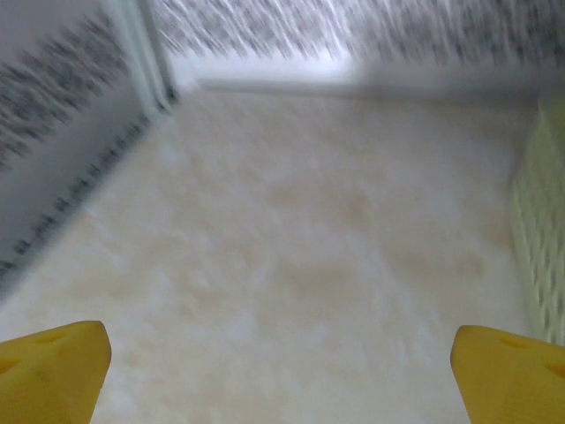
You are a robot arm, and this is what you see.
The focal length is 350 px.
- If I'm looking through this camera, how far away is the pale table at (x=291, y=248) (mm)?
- Roughly 263 millimeters
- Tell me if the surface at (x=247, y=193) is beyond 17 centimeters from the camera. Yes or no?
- Yes
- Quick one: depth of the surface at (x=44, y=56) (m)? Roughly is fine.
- Roughly 0.34 meters
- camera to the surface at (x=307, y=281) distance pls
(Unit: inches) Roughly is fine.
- Roughly 10 inches
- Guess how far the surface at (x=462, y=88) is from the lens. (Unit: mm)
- Roughly 403 millimeters
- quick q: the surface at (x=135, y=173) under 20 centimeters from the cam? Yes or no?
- No
